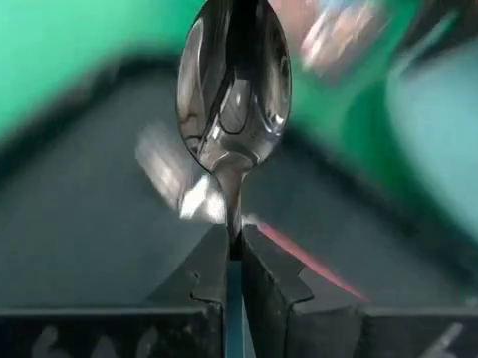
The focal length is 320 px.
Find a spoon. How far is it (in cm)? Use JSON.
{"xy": [235, 80], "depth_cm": 11.0}
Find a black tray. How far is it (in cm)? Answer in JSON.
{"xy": [52, 232], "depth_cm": 19.9}
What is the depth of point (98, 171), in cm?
22.3
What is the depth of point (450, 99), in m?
0.348
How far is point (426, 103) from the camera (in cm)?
33.8
